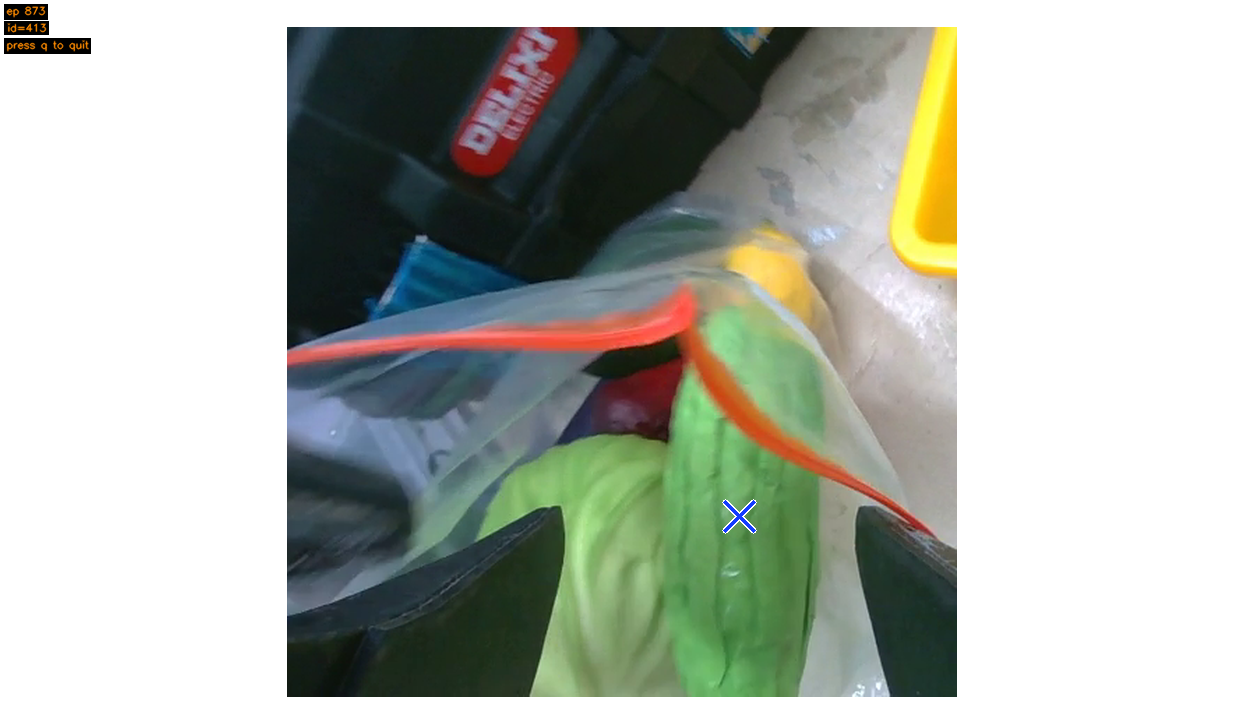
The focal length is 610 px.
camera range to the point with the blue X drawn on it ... 0.156 meters
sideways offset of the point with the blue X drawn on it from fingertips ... 0.009 meters to the right
